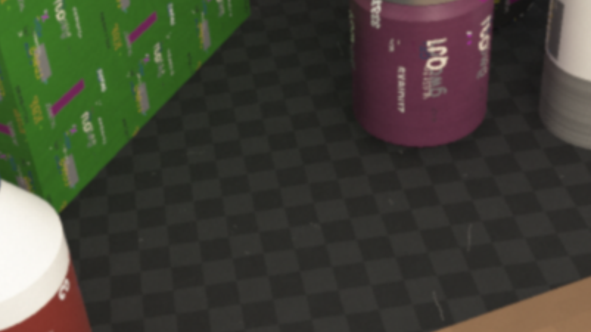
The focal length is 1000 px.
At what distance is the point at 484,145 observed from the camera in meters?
0.52

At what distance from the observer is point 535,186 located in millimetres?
495

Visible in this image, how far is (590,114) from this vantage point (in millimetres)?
501

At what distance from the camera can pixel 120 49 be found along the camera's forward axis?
0.51 metres

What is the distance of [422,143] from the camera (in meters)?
0.51
